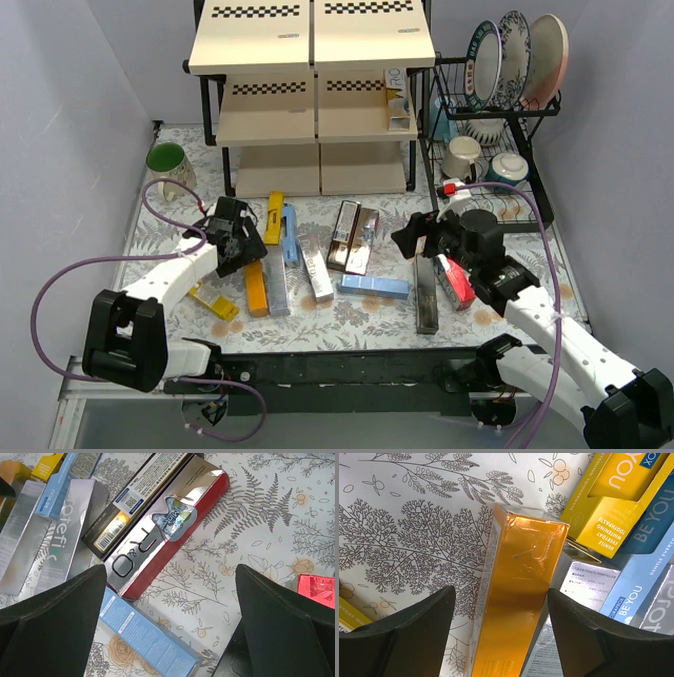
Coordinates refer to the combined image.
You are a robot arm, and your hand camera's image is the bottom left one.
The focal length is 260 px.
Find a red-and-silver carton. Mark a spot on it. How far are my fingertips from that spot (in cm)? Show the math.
Where the fingertips would meet: pixel (169, 570), depth ≈ 14.9 cm
Red-and-silver carton: pixel (168, 531), depth ≈ 29.7 cm
Forward = object depth − fingertip depth = 29.7 − 14.9 = 14.8 cm
Right of the fingertips ≈ -0.2 cm
Down from the fingertips ≈ -2.6 cm
Distance = √(forward² + right² + down²) = √(14.8² + (-0.2)² + (-2.6)²) = 15.0 cm
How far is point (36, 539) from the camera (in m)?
0.39
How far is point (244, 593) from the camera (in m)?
0.13
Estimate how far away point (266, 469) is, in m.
0.33
